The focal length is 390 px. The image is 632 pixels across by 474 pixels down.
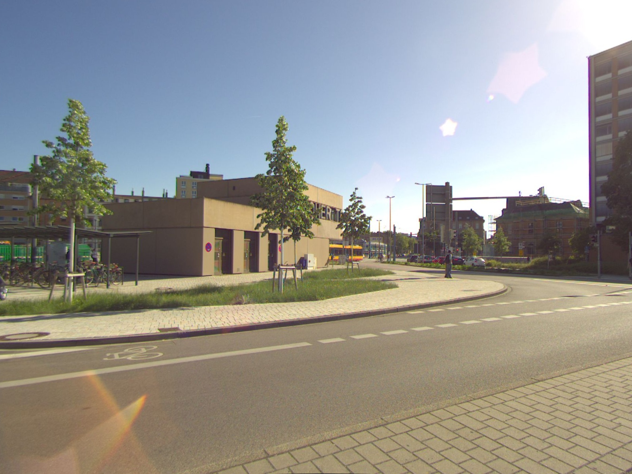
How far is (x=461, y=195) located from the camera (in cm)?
2621

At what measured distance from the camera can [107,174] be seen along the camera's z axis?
458 inches

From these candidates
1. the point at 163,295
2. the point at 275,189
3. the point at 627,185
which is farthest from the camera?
the point at 627,185

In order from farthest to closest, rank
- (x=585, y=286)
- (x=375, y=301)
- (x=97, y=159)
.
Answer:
(x=585, y=286)
(x=97, y=159)
(x=375, y=301)

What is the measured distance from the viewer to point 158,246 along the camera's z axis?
2484cm

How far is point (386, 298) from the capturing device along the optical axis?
11.6m

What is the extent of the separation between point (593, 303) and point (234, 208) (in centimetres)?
2073

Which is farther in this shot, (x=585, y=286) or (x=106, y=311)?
(x=585, y=286)

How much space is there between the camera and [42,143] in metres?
11.2

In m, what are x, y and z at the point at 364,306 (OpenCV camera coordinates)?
(1.24, 1.69, 9.82)

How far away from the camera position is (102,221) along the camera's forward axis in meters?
27.3

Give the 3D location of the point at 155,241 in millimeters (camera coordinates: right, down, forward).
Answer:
(-10154, 246, 24985)

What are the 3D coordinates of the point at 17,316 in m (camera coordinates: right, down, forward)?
(-6.74, 1.74, 8.96)

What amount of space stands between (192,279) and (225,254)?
544 centimetres

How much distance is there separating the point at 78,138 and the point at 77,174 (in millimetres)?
1129

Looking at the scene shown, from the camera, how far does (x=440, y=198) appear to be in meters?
26.4

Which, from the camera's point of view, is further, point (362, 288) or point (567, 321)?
point (362, 288)

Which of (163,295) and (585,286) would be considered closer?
(163,295)

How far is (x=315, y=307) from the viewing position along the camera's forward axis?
988cm

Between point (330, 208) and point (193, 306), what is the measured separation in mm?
31498

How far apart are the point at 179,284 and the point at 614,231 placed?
149 feet

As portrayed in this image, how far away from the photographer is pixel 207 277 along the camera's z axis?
842 inches

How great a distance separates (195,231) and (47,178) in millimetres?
11988
